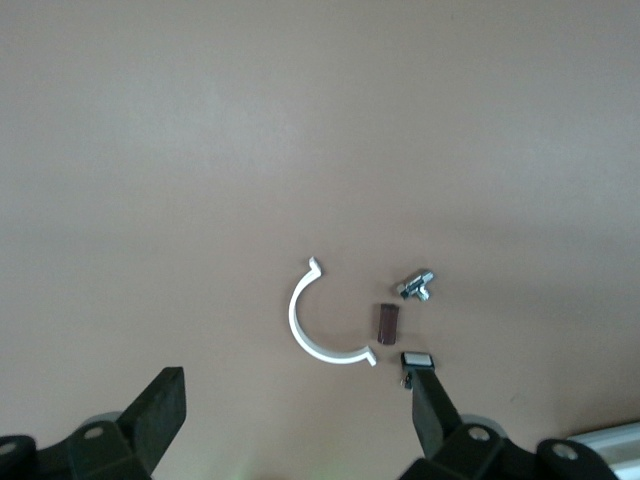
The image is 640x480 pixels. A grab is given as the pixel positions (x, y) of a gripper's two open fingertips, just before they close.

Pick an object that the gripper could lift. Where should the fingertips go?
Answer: [[313, 359], [317, 335]]

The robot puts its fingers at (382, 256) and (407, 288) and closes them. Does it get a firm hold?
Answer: No

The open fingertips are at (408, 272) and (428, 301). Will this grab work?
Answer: Yes

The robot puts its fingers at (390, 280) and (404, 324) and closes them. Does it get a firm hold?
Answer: No

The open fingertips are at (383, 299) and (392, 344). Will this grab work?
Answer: Yes

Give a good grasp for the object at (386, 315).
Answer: [[373, 321], [401, 323]]

